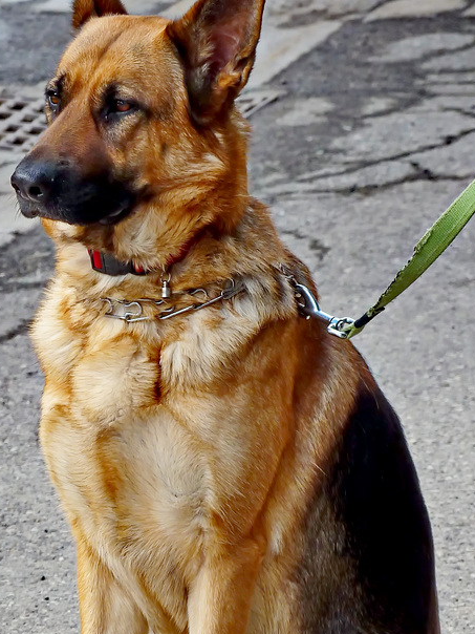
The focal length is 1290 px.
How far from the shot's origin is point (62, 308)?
2970mm

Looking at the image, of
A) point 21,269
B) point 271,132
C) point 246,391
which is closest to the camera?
point 246,391

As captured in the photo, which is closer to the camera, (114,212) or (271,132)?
(114,212)

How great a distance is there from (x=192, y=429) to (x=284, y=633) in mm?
580

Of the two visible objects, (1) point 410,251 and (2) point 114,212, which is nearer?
(2) point 114,212

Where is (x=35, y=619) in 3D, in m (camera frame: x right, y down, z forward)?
(-0.62, 0.92, 3.86)

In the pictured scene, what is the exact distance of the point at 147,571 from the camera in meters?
2.78

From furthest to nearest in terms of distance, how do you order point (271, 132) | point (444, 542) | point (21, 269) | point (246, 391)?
point (271, 132) → point (21, 269) → point (444, 542) → point (246, 391)

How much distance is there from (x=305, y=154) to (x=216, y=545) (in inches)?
194

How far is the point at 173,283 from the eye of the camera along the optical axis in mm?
2866

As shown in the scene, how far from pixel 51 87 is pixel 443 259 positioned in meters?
3.77

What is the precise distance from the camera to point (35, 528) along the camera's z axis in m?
4.39

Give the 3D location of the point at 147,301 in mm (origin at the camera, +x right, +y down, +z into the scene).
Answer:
(-200, -34, 2858)

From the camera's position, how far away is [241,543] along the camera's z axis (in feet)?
8.99

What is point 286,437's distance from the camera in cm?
284

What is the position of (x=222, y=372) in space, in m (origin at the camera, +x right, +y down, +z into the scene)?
(-0.03, 0.12, 2.73)

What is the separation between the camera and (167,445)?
2.70m

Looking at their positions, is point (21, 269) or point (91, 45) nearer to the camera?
point (91, 45)

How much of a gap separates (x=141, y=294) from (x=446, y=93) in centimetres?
558

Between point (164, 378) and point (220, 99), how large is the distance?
2.06 ft

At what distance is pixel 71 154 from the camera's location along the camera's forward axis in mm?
2681

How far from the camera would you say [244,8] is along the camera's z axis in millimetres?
2834

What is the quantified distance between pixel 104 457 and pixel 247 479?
311mm
